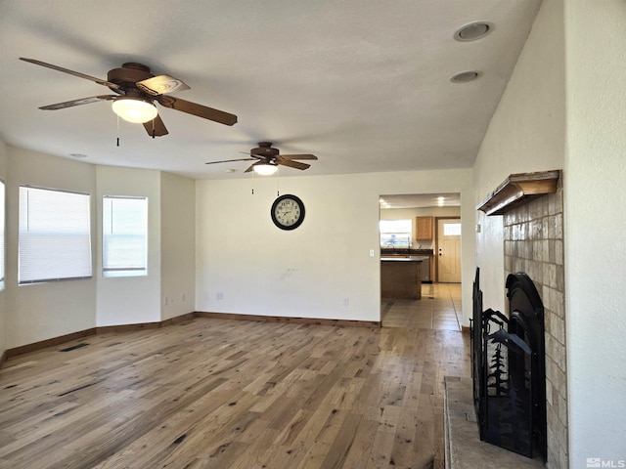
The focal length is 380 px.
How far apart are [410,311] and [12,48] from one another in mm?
6737

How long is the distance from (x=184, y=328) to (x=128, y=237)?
5.40 feet

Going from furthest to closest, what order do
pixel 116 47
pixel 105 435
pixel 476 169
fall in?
pixel 476 169 → pixel 105 435 → pixel 116 47

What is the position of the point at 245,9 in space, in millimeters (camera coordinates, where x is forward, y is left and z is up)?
(1803, 320, 1062)

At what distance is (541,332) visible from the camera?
1662 millimetres

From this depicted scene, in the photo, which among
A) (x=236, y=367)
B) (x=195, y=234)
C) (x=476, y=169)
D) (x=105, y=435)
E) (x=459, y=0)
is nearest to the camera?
(x=459, y=0)

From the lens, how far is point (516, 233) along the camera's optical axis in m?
2.24

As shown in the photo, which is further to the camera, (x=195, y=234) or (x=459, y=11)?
(x=195, y=234)

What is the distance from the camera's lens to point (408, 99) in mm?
2959

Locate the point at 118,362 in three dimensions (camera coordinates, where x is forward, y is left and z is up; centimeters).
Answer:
(427, 217, -144)

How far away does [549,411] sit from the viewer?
1.58 m

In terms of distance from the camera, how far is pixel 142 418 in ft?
9.53

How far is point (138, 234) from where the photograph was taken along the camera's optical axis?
594cm

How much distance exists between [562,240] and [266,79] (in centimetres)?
203

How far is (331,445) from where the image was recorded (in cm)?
253

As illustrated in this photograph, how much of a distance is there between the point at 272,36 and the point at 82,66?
1288mm

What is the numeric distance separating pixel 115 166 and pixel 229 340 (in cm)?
308

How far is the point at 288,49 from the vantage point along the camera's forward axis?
2189mm

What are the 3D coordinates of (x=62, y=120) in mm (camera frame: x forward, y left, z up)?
(3482, 2283, 1037)

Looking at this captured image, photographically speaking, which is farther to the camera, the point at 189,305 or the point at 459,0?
the point at 189,305

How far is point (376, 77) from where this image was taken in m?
2.57

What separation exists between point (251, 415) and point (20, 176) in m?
4.03
